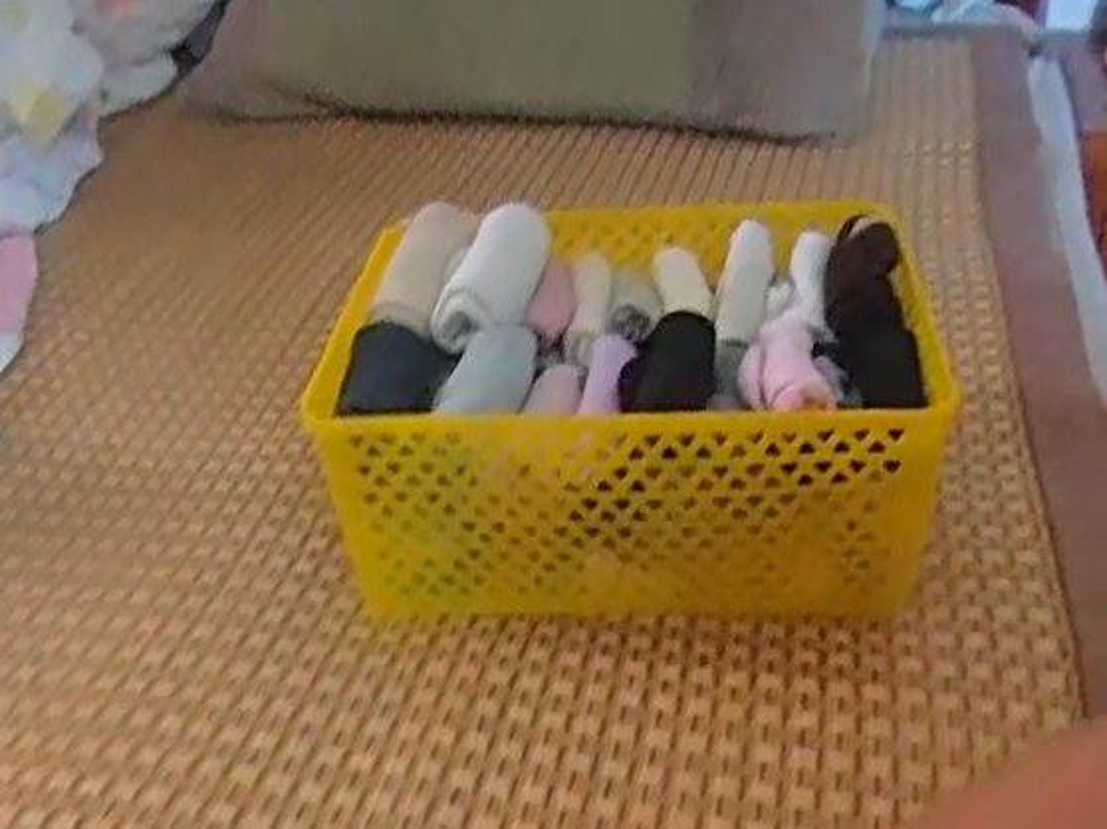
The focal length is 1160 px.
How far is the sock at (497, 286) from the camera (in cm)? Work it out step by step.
Opposite edges: (528, 205), (455, 352)
True size: about 8.3 cm
Size in pixels = sqrt((528 - 455)^2 + (352 - 205)^2) = 164 px
Distance = focal length * true size / size in pixels = 1160 * 8.3 / 164 = 58.7 cm
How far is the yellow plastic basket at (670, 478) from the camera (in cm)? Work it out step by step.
Opposite edges: (298, 408), (955, 408)
True size: about 33.2 cm
Size in pixels = 955 - 298 = 657 px
Distance = focal length * true size / size in pixels = 1160 * 33.2 / 657 = 58.6 cm
